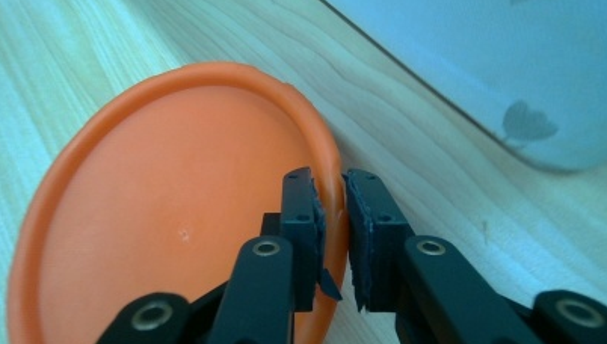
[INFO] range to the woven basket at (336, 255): Can't see any woven basket.
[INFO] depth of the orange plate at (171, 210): 139mm.
